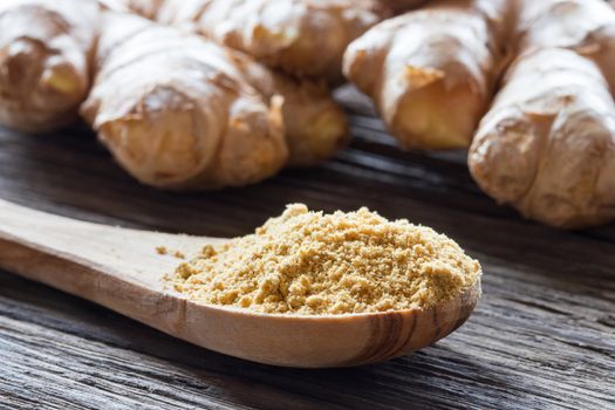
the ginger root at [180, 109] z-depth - 0.346 m
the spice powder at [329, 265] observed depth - 0.281 m
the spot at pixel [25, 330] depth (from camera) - 0.299 m
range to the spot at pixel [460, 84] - 0.349 m
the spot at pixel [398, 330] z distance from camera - 0.272 m
